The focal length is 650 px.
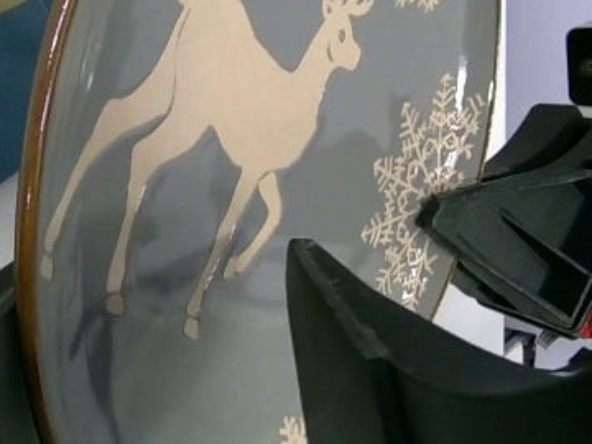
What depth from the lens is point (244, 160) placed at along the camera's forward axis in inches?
5.74

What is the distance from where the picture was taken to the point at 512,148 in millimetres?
306

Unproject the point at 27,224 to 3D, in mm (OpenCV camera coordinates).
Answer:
(-40, 0, 91)

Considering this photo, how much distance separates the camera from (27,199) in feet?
0.29

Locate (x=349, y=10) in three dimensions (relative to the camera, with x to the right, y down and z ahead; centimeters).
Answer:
(1.4, -5.6, 17.1)

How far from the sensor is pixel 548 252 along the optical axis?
273mm

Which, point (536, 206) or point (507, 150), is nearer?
point (536, 206)

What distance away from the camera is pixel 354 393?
0.301 feet

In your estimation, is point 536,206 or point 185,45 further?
point 536,206

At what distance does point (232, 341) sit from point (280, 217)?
0.110 ft

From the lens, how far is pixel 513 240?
266 millimetres

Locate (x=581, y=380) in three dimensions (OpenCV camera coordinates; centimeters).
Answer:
(1.8, 1.0, 4.4)

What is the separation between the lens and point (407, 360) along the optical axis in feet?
0.27

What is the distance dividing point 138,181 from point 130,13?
0.03m

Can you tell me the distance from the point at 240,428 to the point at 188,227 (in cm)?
5.7

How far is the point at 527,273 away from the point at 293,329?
15.4 centimetres

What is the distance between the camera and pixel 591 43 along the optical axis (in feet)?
1.08

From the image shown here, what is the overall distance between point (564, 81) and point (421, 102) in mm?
567

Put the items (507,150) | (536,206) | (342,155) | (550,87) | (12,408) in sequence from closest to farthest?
(12,408) < (342,155) < (536,206) < (507,150) < (550,87)

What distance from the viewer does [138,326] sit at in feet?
0.40

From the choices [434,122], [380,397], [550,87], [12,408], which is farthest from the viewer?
[550,87]

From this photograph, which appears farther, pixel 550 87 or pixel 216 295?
pixel 550 87

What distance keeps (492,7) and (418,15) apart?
0.05 m
